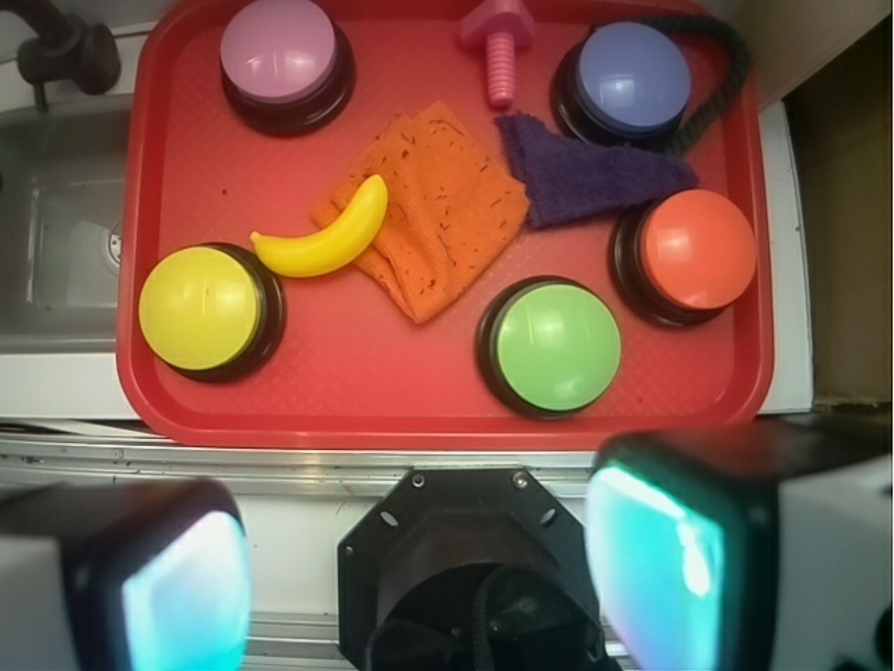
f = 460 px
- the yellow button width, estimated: 67 mm
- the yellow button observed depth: 245 mm
